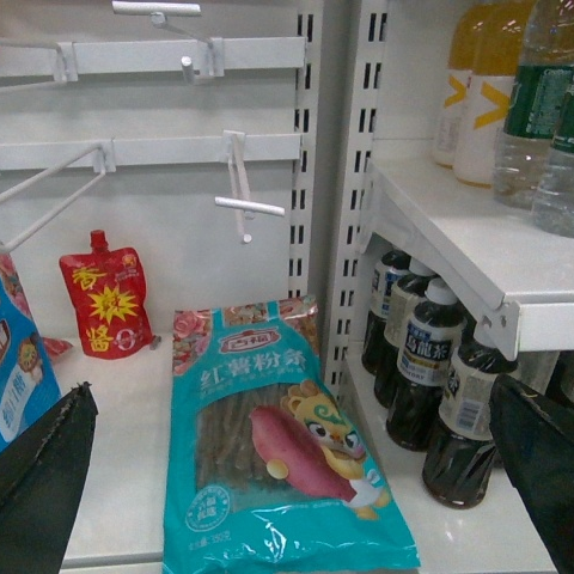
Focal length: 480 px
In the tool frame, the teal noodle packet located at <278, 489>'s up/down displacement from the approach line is 27.5 cm down.
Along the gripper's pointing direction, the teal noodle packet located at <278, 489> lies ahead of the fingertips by 19.1 cm.
